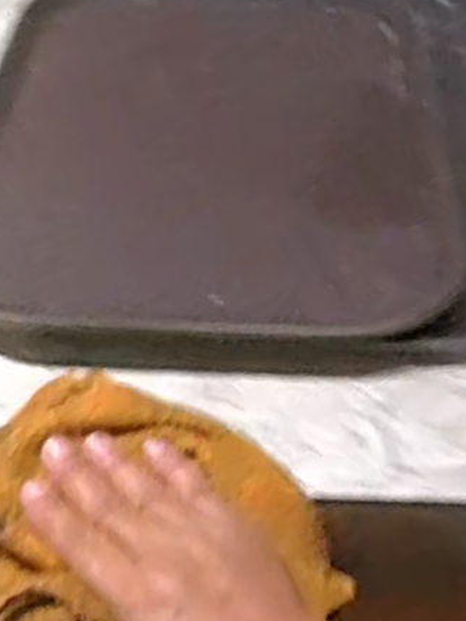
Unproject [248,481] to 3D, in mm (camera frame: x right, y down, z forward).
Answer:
(8, 83, 434)

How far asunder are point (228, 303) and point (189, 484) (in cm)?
12.5

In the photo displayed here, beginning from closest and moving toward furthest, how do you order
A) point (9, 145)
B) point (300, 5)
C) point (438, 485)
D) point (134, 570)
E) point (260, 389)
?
1. point (134, 570)
2. point (438, 485)
3. point (260, 389)
4. point (9, 145)
5. point (300, 5)

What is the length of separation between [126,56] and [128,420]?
0.325 m

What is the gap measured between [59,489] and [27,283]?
13.5 cm

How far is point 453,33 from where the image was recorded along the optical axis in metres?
0.753

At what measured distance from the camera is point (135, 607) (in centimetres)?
37.8

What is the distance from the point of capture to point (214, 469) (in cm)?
43.6

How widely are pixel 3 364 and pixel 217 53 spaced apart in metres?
0.309

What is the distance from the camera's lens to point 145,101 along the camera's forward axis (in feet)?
2.091

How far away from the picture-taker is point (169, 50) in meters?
0.684

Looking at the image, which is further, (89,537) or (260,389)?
(260,389)

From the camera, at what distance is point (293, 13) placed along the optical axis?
76.5cm

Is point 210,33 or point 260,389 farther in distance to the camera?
point 210,33

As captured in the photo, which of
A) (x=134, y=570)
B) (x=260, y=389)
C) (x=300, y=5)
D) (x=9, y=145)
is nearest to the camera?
(x=134, y=570)

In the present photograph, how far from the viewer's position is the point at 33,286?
51.2 centimetres

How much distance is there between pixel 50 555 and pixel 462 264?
291 mm

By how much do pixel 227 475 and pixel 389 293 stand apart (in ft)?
0.500

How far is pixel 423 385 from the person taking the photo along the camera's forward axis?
49.0 centimetres

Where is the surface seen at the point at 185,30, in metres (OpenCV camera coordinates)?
(-0.035, -0.208, 0.707)

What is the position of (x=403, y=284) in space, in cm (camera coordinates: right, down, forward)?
(9.8, -1.5, 52.1)

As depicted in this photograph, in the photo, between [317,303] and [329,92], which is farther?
[329,92]

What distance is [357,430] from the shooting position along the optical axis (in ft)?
1.537
